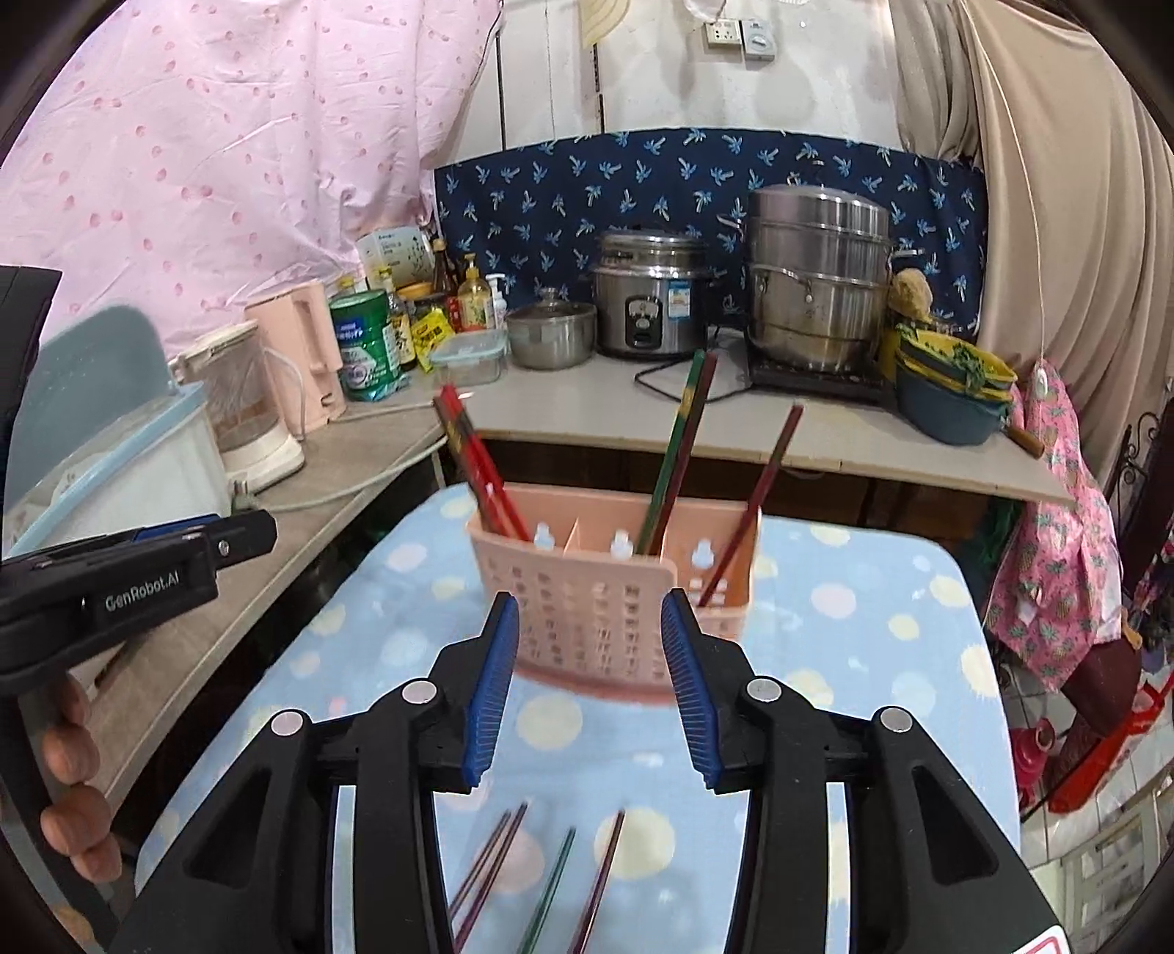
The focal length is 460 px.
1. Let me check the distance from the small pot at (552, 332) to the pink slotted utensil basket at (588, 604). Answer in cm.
Approximately 67.0 centimeters.
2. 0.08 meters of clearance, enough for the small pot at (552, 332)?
No.
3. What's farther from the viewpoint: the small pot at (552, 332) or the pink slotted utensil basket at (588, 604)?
The small pot.
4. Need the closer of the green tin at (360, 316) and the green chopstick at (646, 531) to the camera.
The green chopstick.
